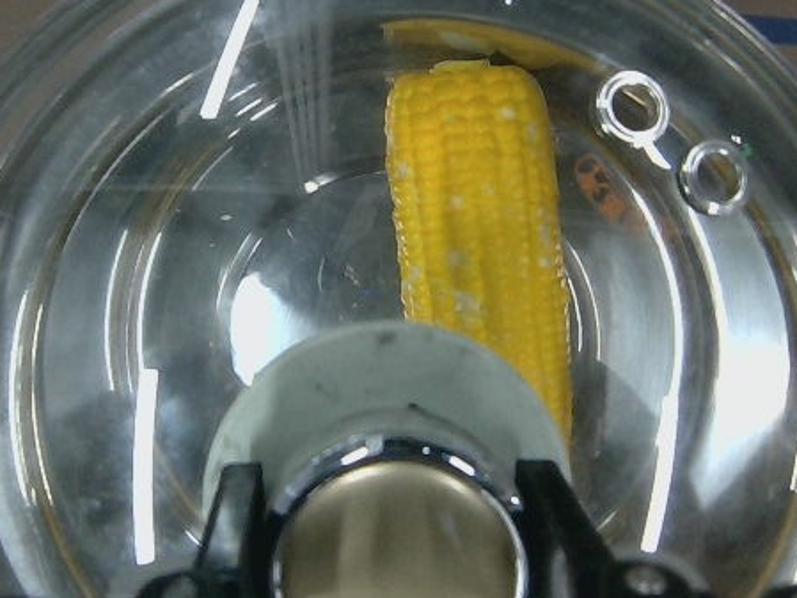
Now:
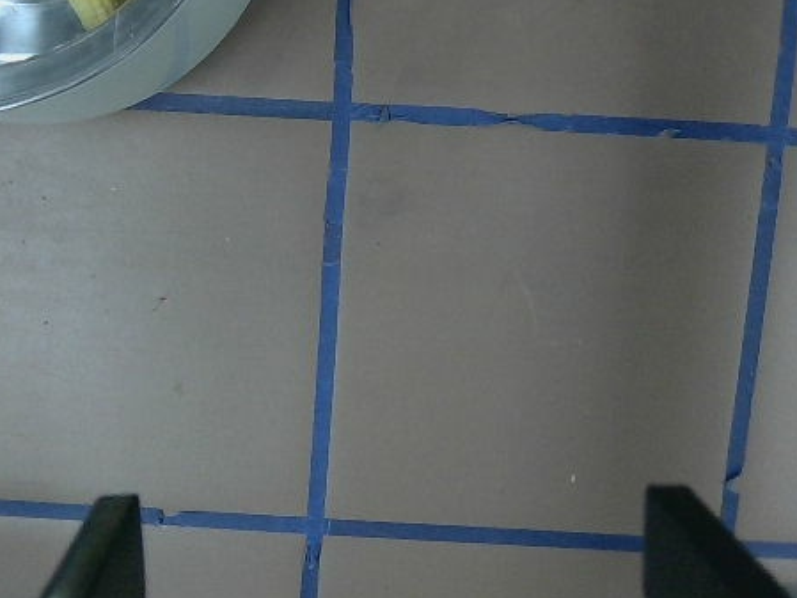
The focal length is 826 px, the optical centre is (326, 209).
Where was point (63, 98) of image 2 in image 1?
out of view
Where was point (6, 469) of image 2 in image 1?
out of view
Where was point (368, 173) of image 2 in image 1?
out of view
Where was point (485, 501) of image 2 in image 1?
out of view
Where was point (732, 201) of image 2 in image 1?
out of view
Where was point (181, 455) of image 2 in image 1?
out of view
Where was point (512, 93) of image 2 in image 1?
out of view
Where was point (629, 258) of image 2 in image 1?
out of view
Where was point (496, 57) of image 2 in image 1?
out of view
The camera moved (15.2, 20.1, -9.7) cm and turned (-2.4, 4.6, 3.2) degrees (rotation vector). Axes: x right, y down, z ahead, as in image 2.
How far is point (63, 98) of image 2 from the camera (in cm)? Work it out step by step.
Match in image 1: out of view, so can't triangulate
Estimated depth ~ 32.0 cm
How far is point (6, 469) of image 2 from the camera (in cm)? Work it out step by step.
Match in image 1: out of view, so can't triangulate
Estimated depth ~ 47.6 cm
